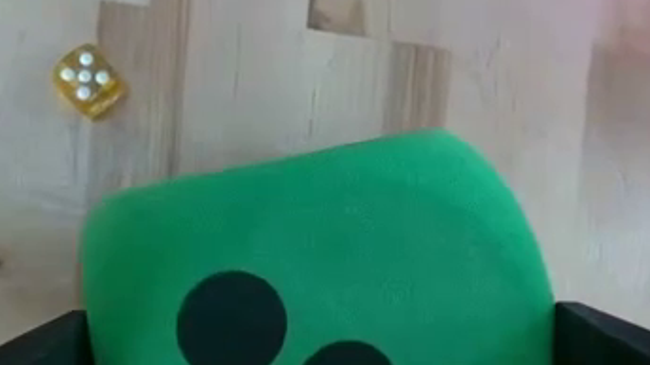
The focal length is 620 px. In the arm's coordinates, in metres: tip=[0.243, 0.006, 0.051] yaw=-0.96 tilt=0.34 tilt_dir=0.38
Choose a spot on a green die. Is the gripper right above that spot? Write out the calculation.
Green die: pixel (318, 295)
Going straight down, the gripper lands at: (341, 342)
Gap right in the image ≈ -0.005 m
Gap up in the image ≈ 0.009 m
Image right, in the arm's axes = (cos(yaw), sin(yaw)) = (cos(-0.96), sin(-0.96)) = (0.574, -0.819)
Image up, in the arm's axes = (-sin(yaw), cos(yaw)) = (0.819, 0.574)
Move = gap right × image right + gap up × image up = -0.005 × (0.574, -0.819) + 0.009 × (0.819, 0.574) = (0.005, 0.009) m
Target = tip + move = (0.243, 0.006) + (0.005, 0.009) = (0.248, 0.015) m
Distance to move = √(0.005² + 0.009²) = 0.010 m
Lined up (within 0.02 m)? 0.010 < 0.02, so yes
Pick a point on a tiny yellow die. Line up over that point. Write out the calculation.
Tiny yellow die: pixel (87, 82)
Going straight down, the gripper lands at: (341, 342)
Gap right in the image ≈ -0.055 m
Gap up in the image ≈ 0.056 m
Image right, in the arm's axes = (cos(yaw), sin(yaw)) = (cos(-0.96), sin(-0.96)) = (0.574, -0.819)
Image up, in the arm's axes = (-sin(yaw), cos(yaw)) = (0.819, 0.574)
Move = gap right × image right + gap up × image up = -0.055 × (0.574, -0.819) + 0.056 × (0.819, 0.574) = (0.014, 0.077) m
Target = tip + move = (0.243, 0.006) + (0.014, 0.077) = (0.257, 0.083) m
Distance to move = √(0.014² + 0.077²) = 0.078 m
Lined up to begin with (within 0.02 m)? 0.078 ≥ 0.02, so no
